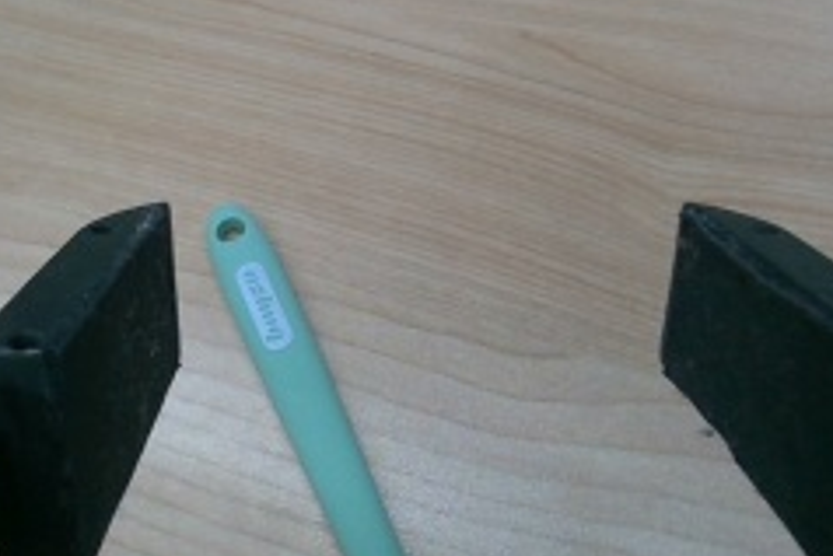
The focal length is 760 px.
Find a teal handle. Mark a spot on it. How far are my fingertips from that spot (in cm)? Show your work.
Where the fingertips would meet: at (418, 260), depth ≈ 11.2 cm
Teal handle: at (264, 305), depth ≈ 17.7 cm
Ahead = object depth - fingertip depth = 17.7 - 11.2 = 6.5 cm
Right of the fingertips ≈ -3.1 cm
Down from the fingertips ≈ 1.5 cm
Straight-line distance = √(ahead² + right² + down²) = √(6.5² + (-3.1)² + 1.5²) = 7.4 cm
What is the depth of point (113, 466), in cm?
8.0
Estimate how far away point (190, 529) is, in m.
0.16
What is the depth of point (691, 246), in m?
0.10
